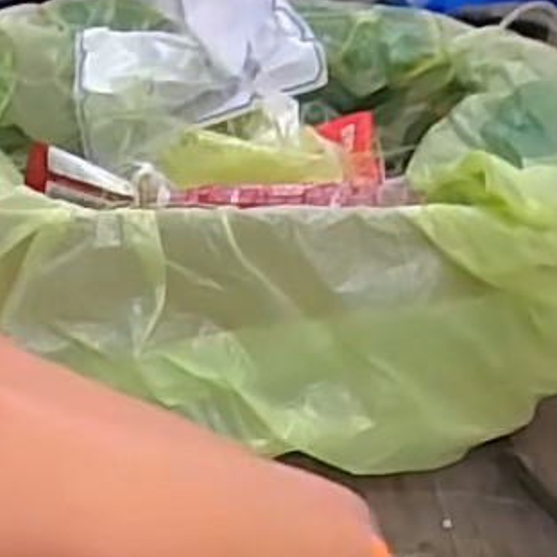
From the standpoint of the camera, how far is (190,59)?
0.417 metres

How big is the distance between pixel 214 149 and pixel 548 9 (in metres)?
0.253

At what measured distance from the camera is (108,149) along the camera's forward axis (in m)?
0.396

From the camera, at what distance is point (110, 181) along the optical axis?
372 millimetres

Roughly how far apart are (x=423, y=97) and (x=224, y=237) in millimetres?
142

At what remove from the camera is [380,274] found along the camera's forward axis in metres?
0.350

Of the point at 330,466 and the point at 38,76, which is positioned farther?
the point at 38,76

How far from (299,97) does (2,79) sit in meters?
0.124

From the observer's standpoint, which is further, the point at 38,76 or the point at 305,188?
the point at 38,76

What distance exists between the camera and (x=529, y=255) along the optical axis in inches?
13.27

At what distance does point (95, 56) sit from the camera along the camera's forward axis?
42.0 cm

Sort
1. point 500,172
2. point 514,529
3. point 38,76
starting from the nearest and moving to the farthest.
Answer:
point 500,172, point 514,529, point 38,76

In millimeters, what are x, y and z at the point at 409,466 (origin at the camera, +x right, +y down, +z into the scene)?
(48, 70, 383)

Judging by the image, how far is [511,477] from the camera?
40.1cm

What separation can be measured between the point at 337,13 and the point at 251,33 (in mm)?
46

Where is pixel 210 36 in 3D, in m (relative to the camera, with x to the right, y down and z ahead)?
(-0.027, -0.095, 0.409)

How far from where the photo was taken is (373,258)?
1.141 feet

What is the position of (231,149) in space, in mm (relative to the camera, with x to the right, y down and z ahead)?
(-17, -47, 381)

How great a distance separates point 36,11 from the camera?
0.434 metres

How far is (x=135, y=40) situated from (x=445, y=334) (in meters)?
0.178

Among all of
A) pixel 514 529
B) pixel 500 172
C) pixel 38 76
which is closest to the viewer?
pixel 500 172

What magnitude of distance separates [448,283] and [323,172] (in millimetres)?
63
